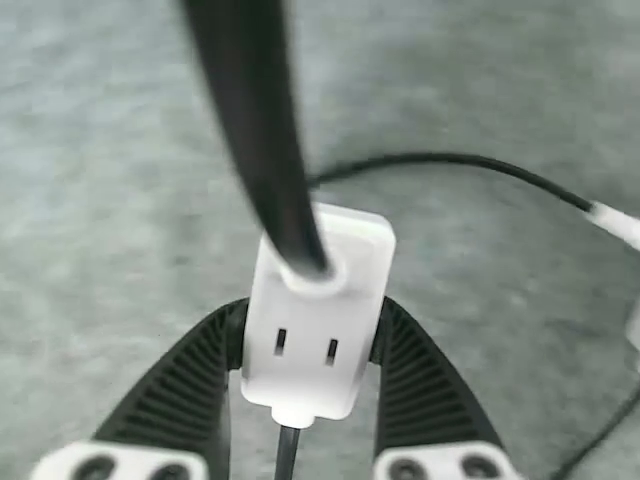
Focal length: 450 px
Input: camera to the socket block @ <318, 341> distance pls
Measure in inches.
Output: Around 4.5 in.
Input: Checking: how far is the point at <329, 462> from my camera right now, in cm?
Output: Somewhere near 19.7 cm.
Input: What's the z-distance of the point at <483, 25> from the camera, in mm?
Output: Depth: 160 mm.
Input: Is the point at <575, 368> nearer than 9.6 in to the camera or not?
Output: Yes.
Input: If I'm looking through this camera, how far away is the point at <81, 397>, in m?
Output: It's roughly 0.195 m from the lens.
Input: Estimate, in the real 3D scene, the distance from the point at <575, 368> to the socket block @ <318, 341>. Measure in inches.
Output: Around 5.0 in, point to point.
